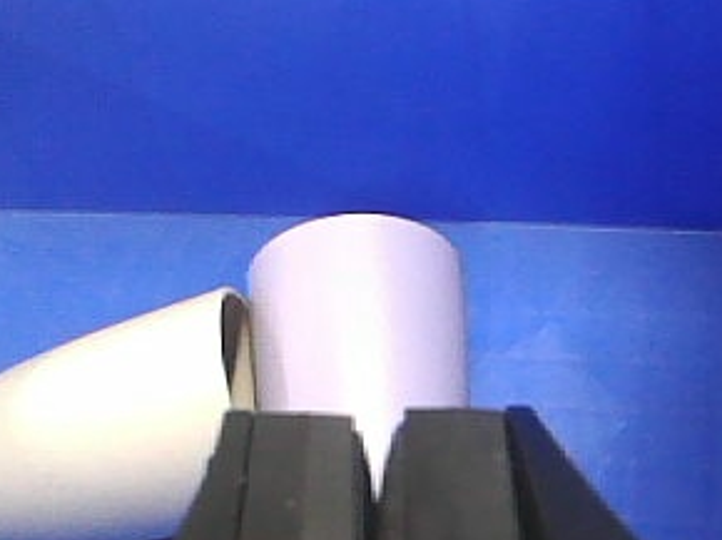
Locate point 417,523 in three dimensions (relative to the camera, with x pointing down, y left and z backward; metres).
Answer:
(0.020, -0.005, -0.101)

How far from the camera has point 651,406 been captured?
42.1 cm

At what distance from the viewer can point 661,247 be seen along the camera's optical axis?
463 millimetres

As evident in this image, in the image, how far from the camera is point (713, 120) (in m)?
0.426

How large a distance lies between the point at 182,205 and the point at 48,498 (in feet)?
0.542

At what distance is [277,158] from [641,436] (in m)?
0.176

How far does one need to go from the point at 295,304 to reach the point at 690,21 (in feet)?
0.519

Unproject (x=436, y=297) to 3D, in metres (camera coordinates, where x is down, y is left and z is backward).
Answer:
(0.009, -0.024, -0.396)

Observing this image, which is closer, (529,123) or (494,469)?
(494,469)

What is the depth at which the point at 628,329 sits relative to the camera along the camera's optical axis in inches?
17.41

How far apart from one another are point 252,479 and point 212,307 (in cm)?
28.9

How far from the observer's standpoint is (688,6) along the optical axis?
0.393 meters

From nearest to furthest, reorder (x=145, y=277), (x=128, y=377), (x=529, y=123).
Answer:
(x=128, y=377), (x=529, y=123), (x=145, y=277)

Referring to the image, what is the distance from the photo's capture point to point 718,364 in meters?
0.426

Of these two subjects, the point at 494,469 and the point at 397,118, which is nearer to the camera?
the point at 494,469

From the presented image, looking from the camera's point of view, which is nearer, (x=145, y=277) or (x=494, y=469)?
(x=494, y=469)

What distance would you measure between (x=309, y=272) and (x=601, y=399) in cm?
11.4

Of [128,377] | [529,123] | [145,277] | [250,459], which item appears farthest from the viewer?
[145,277]

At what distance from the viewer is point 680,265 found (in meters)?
0.456

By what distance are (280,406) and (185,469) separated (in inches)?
1.37

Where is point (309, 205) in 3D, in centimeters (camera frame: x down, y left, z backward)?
(-2.7, 2.1, -50.2)

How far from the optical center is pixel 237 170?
49.6 centimetres

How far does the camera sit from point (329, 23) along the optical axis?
1.409 feet
